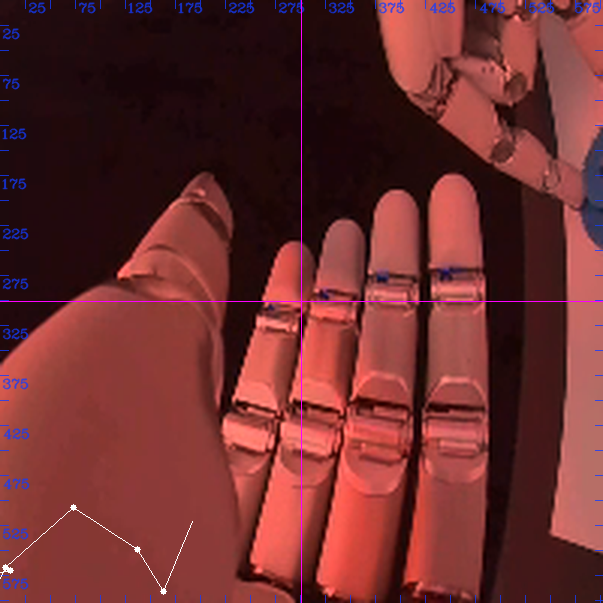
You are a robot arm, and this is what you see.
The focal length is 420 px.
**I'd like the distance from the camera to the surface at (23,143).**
26.2 inches

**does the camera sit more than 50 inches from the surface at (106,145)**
No

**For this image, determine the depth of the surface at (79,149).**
26.0 inches

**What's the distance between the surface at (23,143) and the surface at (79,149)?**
5.7 inches

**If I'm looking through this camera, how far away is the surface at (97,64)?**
27.6 inches

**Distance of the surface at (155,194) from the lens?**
25.3 inches

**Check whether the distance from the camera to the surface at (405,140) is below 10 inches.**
No

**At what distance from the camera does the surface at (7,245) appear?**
24.4 inches

